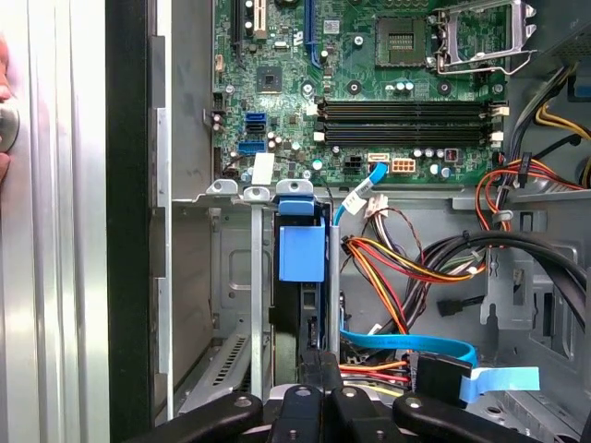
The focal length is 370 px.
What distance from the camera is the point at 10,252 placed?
1.124ft

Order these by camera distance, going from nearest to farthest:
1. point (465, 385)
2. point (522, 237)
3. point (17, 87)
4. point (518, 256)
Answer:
point (465, 385) < point (522, 237) < point (518, 256) < point (17, 87)

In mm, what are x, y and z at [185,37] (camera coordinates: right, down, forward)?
(-77, -133, 254)

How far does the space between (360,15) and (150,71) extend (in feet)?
0.708

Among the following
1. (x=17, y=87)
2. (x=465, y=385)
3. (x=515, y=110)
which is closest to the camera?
(x=465, y=385)

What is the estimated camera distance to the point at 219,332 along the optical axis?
1.084ft

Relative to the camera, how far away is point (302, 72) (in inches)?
12.13

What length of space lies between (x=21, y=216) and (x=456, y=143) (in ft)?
1.304

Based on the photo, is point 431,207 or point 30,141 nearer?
point 431,207

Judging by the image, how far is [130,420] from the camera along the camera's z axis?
6.39 inches

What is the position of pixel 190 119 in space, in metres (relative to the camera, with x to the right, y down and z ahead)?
(-0.077, -0.078, 0.267)

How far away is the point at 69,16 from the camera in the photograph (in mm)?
332

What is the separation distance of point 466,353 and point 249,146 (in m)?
0.226

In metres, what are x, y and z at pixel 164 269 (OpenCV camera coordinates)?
(-0.060, 0.020, 0.166)

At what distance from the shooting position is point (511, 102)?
1.016ft

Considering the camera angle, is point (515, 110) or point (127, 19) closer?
point (127, 19)

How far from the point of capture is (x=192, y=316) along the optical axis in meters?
0.268

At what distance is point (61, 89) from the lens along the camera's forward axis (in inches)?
13.20

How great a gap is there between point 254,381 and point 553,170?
303mm

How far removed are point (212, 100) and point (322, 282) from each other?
0.665 ft

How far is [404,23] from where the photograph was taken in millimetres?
302

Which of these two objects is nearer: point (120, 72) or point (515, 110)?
point (120, 72)

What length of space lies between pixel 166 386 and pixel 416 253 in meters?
0.229
